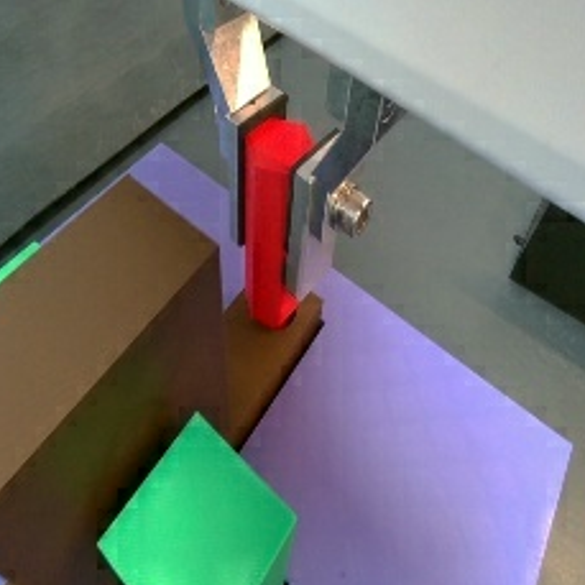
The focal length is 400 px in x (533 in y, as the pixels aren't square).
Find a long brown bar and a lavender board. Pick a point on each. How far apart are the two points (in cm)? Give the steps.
Long brown bar: pixel (88, 356), depth ≈ 7.4 cm
Lavender board: pixel (420, 433), depth ≈ 15.2 cm
Difference in the image plane ≈ 9.8 cm
Depth difference = 15.2 - 7.4 = 7.8 cm
Total distance = sqrt(difference in the image plane^2 + depth difference^2) = sqrt(9.8^2 + 7.8^2) = 12.5 cm
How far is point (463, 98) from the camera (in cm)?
6.0
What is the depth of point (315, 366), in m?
0.166
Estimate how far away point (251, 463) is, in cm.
14.6
